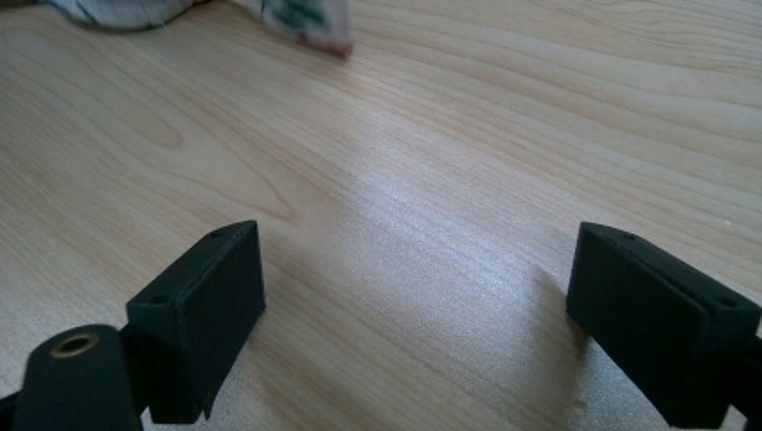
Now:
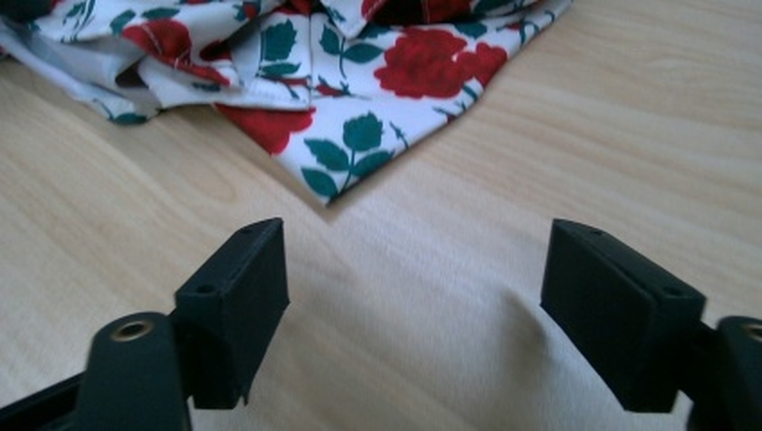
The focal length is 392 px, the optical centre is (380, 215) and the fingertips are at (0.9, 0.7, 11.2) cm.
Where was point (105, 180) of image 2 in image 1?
[47, 129]
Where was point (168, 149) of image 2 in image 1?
[114, 100]
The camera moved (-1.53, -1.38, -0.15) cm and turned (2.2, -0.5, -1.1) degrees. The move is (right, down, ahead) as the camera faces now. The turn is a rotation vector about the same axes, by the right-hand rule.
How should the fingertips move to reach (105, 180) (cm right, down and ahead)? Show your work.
In image 1: (47, 129)
Lens distortion: small
Corrected for the turn = (47, 129) rotated by (-2.2, 0.5, 1.1) degrees = (57, 139)
Disparity in x = 57 - 105 = -48 px
Pixels from centre = 57 - 380 = -323 px
Depth = (focal length · move right - pixels from centre · move ahead) / disparity = (392 · (-1.53) - (-323) · (-0.15)) / (-48) = (-599.76 - 48.45) / (-48) = -648.21 / (-48) = 13.5 cm
Right of the camera = (x - centre x) · depth / focal length = (105 - 380) · 13.5 / 392 = -9.5 cm
Down from the camera = (y - centre y) · depth / focal length = (180 - 215) · 13.5 / 392 = -1.2 cm
From the fingertips = (right, down, depth) - fingertips = (-9.5, -1.2, 13.5) - (0.9, 0.7, 11.2) = (-10.4, -1.9, 2.3) cm
Between the fingers? no
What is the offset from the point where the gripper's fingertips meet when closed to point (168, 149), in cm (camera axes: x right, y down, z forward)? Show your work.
In image 1: (114, 100)
Lens distortion: small
Corrected for the turn = (114, 100) rotated by (-2.2, 0.5, 1.1) degrees = (124, 112)
Disparity in x = 124 - 168 = -44 px
Pixels from centre = 124 - 380 = -256 px
Depth = (focal length · move right - pixels from centre · move ahead) / disparity = (392 · (-1.53) - (-256) · (-0.15)) / (-44) = (-599.76 - 38.4) / (-44) = -638.16 / (-44) = 14.5 cm
Right of the camera = (x - centre x) · depth / focal length = (168 - 380) · 14.5 / 392 = -7.8 cm
Down from the camera = (y - centre y) · depth / focal length = (149 - 215) · 14.5 / 392 = -2.4 cm
From the fingertips = (right, down, depth) - fingertips = (-7.8, -2.4, 14.5) - (0.9, 0.7, 11.2) = (-8.7, -3.1, 3.3) cm
Between the fingers? no
